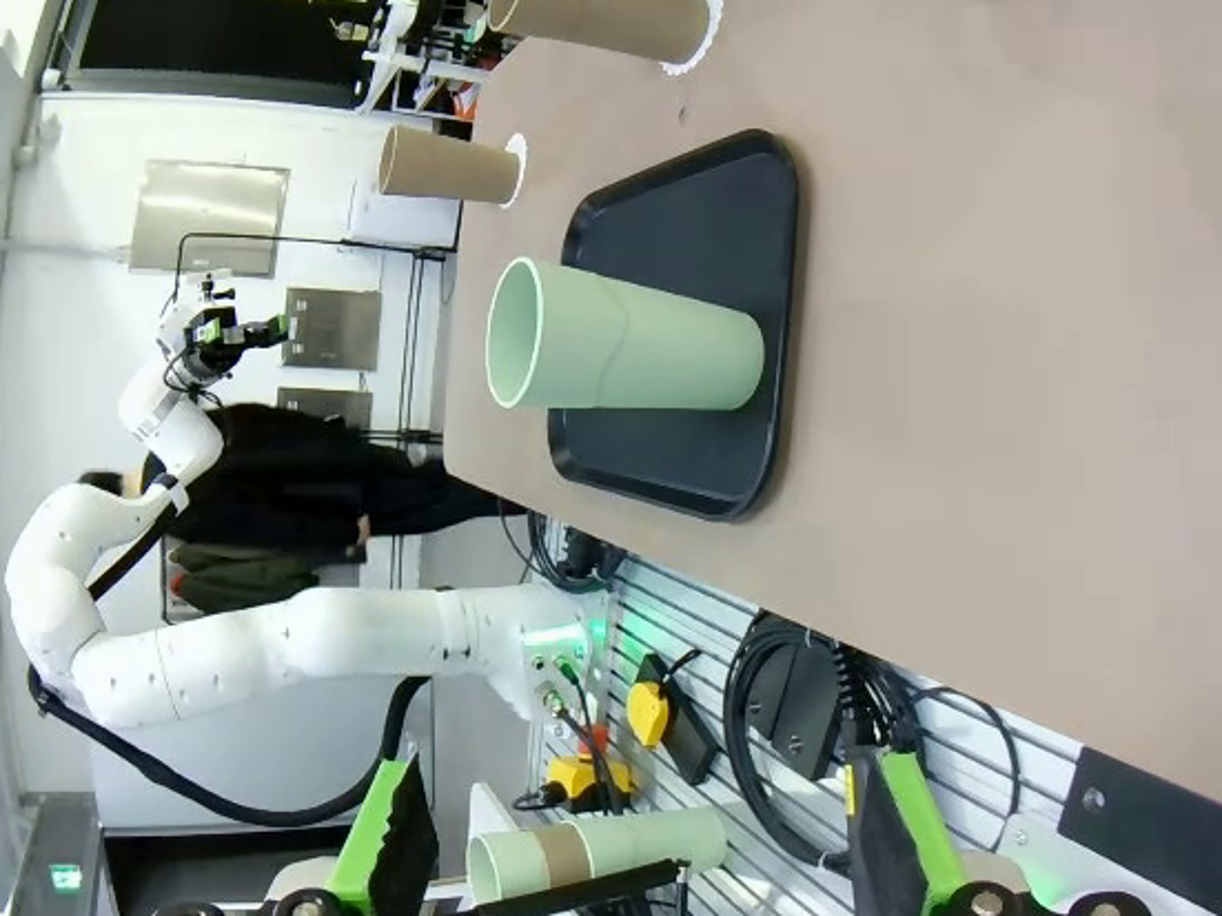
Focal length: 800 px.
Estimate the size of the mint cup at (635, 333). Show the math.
Actual size: about 17.2 cm
Endpoints: (488, 332), (761, 335)
Size in pixels = sqrt((761 - 488)^2 + (335 - 332)^2) = 273 px
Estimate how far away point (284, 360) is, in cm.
378.5
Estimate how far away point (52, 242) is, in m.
3.123
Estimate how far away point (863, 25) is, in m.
0.393
